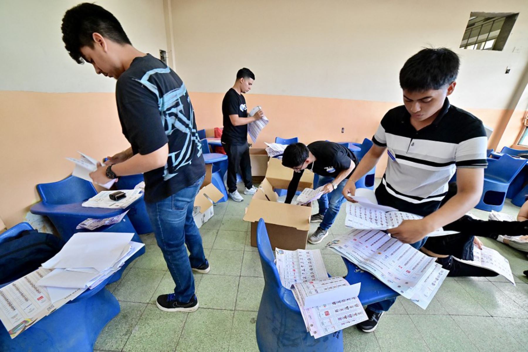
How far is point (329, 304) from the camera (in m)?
0.671
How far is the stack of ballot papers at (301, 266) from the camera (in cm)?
99.7
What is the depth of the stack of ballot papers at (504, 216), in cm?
216.6
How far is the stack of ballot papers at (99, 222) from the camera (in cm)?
143.7
